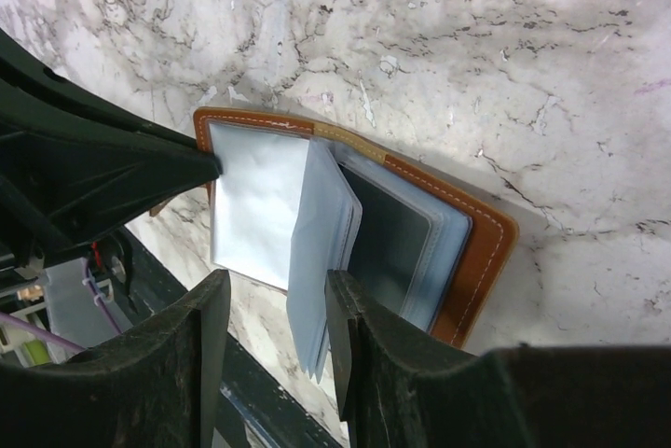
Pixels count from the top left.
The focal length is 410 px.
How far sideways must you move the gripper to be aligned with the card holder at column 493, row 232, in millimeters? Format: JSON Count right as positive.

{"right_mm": 72}

